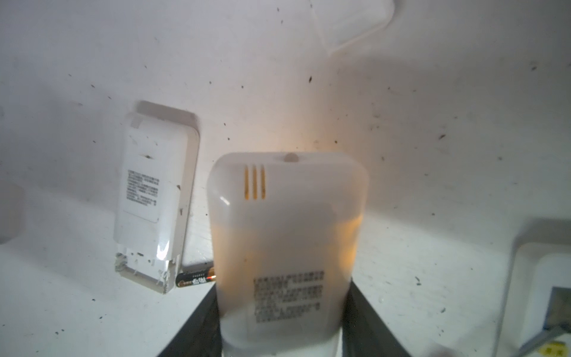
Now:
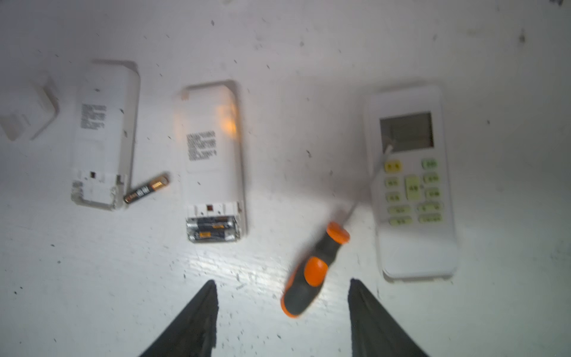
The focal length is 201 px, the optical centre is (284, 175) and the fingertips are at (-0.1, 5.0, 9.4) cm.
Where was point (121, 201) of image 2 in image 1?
[172, 284]
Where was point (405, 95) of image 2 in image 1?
out of view
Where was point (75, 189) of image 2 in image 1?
[118, 260]
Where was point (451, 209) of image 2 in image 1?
out of view
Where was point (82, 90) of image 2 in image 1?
[128, 151]
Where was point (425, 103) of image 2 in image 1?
out of view
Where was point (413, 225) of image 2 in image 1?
out of view
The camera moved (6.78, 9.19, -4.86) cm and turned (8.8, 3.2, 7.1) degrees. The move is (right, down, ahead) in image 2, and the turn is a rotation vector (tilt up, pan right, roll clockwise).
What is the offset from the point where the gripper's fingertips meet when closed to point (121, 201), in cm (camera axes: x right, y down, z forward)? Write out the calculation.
Match in image 1: (172, 284)
Lens distortion: small
Without the rotation = (172, 284) rotated by (-8.8, -3.2, -7.1) degrees = (162, 349)
Disparity in y = 349 - 201 = 148 px
Pixels from centre = 349 - 175 = 174 px
Depth = (focal length · move down - pixels from centre · move ahead) / disparity = (201 · 9.19 - 174 · (-4.86)) / 148 = (1847.19 - (-845.64)) / 148 = 2692.83 / 148 = 18.2 cm
Right of the camera ≈ -14.8 cm
Down from the camera ≈ 2.2 cm
From the fingertips = (right, down, depth) - fingertips = (-14.8, 2.2, 18.2) - (-0.1, 5.0, 9.4) = (-14.7, -2.8, 8.8) cm
Would closing now pinch that exact spot? no
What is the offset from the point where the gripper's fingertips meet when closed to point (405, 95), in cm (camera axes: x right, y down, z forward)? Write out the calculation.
Match in image 1: out of view, so can't triangulate
Estimated depth ≈ 14.8 cm
Right of the camera ≈ 8.9 cm
Down from the camera ≈ -5.5 cm
From the fingertips = (right, down, depth) - fingertips = (8.9, -5.5, 14.8) - (-0.1, 5.0, 9.4) = (9.0, -10.5, 5.4) cm
Would closing now pinch that exact spot? no
